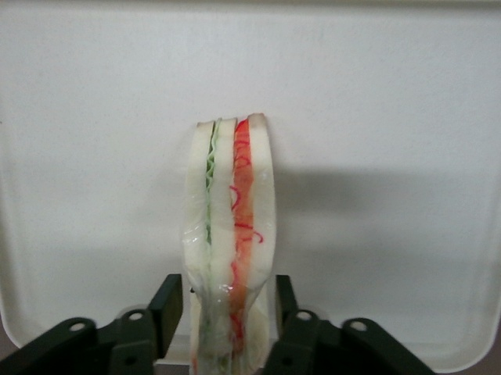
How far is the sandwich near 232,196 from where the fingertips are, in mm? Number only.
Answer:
51
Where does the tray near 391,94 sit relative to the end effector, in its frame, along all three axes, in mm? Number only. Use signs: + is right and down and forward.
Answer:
[104, -109, 55]
